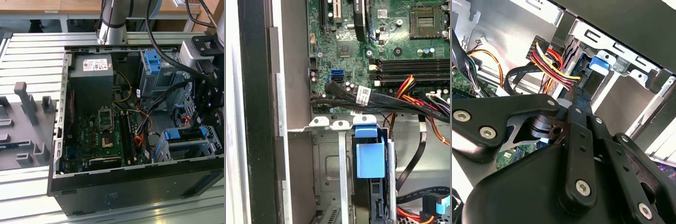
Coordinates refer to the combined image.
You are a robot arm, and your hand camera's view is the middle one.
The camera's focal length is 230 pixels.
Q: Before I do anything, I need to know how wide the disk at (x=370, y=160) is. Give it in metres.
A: 0.021
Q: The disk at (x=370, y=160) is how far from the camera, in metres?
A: 0.172
